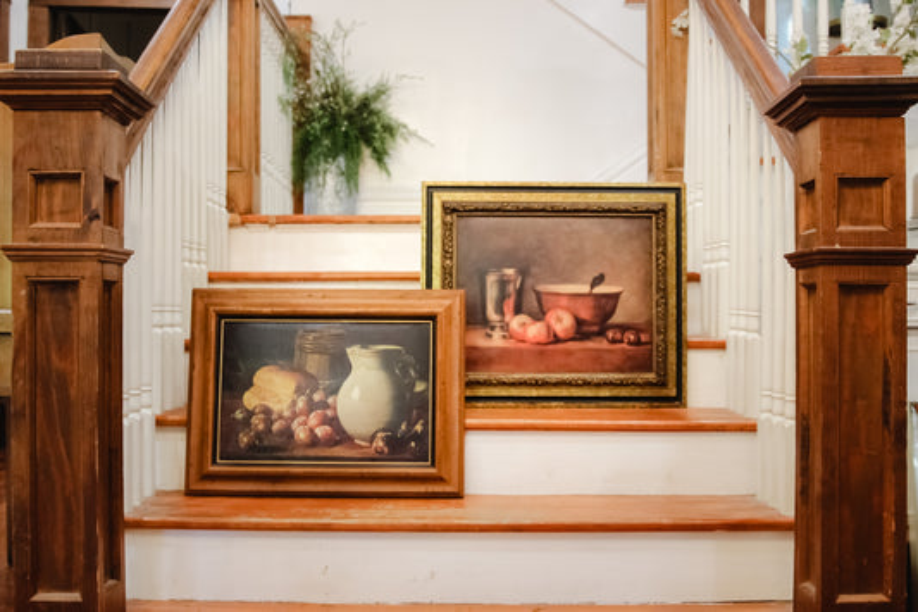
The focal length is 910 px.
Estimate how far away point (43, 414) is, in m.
1.778
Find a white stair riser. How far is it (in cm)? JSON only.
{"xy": [457, 566], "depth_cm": 198.2}
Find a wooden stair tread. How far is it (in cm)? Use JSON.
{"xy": [460, 512], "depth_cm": 201.9}
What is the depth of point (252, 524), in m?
1.955
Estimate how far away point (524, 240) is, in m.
2.422
